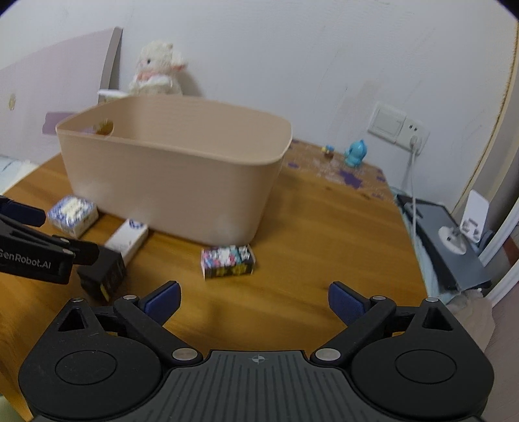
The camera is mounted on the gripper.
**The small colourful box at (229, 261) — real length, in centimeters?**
5.4 cm.

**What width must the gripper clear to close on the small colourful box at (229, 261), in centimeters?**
3.0 cm.

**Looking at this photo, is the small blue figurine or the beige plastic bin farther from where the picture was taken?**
The small blue figurine.

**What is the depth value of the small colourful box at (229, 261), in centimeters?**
23.3 cm.

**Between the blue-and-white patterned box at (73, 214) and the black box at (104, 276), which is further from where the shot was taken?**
The blue-and-white patterned box.

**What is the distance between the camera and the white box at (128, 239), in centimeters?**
23.8 cm.

